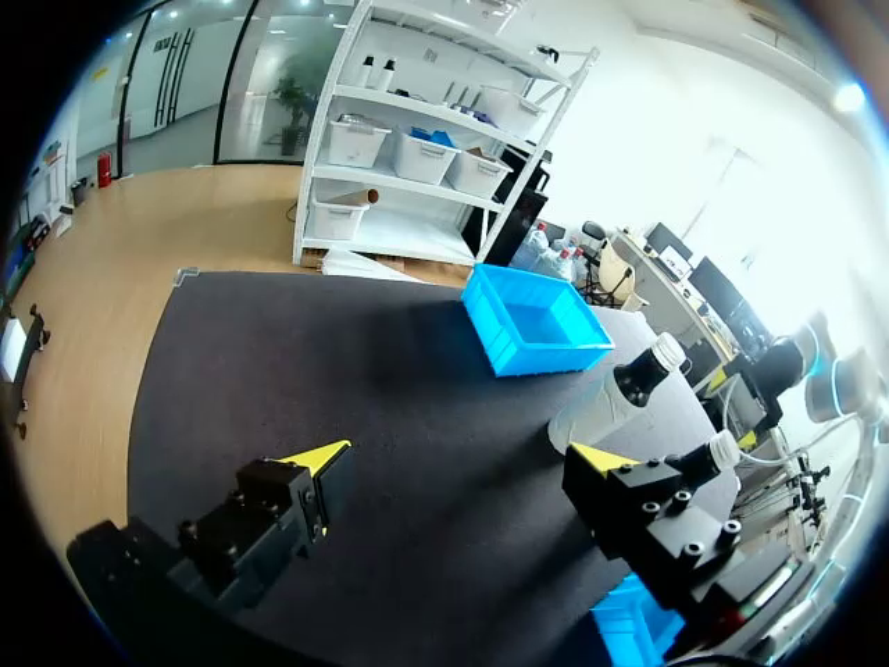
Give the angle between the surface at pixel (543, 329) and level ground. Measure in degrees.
1°
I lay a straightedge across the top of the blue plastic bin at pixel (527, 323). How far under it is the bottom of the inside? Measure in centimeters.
6.7 cm
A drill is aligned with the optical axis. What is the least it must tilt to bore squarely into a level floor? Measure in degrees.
49°
